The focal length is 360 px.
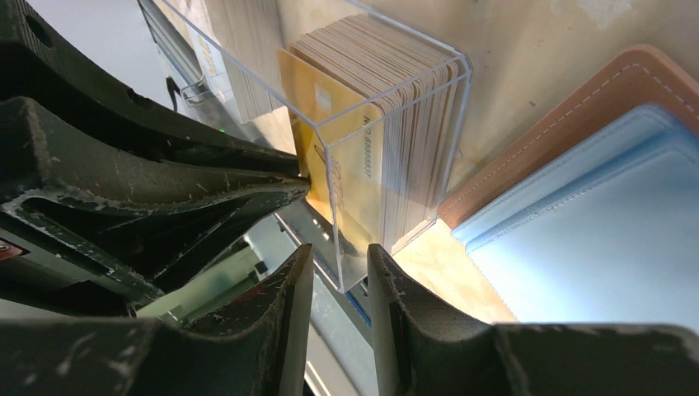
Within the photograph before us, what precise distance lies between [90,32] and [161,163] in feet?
2.012

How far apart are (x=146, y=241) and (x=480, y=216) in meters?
0.123

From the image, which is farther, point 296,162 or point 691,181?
point 296,162

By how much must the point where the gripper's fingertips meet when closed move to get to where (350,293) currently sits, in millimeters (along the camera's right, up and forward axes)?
(5, -81, 240)

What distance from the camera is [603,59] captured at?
8.7 centimetres

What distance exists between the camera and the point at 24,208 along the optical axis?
0.218ft

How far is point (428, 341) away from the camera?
48mm

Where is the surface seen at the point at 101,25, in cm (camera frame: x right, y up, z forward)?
(-38.8, 27.4, 55.1)

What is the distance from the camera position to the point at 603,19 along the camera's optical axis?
0.273 ft

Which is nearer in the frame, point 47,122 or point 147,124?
point 47,122

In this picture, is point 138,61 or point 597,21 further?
point 138,61

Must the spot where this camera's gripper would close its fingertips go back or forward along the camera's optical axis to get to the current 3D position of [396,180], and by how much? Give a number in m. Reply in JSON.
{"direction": "back", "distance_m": 0.018}

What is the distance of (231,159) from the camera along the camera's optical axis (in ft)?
0.463

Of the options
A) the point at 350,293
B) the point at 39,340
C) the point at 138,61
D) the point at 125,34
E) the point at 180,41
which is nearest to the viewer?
the point at 39,340

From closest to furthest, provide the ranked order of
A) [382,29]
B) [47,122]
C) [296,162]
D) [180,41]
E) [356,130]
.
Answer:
[47,122]
[356,130]
[382,29]
[296,162]
[180,41]

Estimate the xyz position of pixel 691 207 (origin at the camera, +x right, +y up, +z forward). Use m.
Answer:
(0.077, -0.002, 0.079)

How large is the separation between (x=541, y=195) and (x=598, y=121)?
0.032 metres

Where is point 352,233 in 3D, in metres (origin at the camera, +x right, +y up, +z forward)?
(0.001, -0.013, 0.145)

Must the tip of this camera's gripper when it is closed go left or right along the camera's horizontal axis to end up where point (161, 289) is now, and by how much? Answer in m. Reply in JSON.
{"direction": "left", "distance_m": 0.067}

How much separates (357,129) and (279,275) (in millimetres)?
49

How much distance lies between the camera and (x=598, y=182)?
9.4 cm

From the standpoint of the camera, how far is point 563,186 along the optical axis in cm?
10.4

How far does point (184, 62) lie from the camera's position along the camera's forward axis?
49.4cm

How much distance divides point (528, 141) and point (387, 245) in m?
0.074

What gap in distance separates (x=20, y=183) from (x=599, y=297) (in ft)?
0.495

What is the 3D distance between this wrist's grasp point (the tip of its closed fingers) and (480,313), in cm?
9.7

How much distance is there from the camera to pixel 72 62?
9.3 cm
